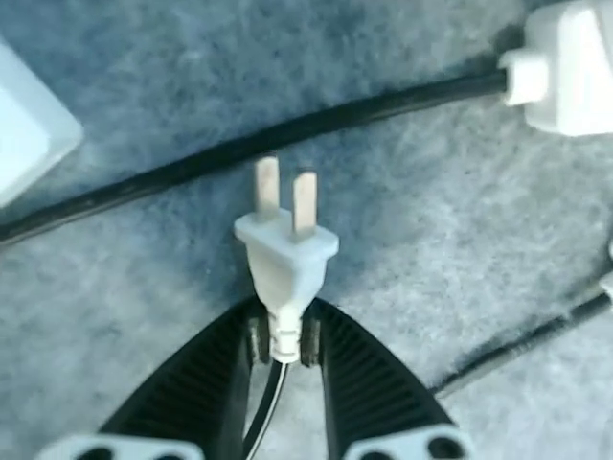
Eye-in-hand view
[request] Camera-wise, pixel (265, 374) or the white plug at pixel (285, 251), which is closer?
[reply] The white plug at pixel (285, 251).
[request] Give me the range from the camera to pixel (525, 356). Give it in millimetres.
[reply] Approximately 138 millimetres.
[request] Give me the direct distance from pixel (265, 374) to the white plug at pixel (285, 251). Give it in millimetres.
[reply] Approximately 51 millimetres.
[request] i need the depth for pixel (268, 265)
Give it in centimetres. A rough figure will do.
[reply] Approximately 10 centimetres.
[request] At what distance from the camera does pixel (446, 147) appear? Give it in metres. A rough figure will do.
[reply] Approximately 0.11 metres.
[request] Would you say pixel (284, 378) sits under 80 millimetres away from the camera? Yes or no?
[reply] No.
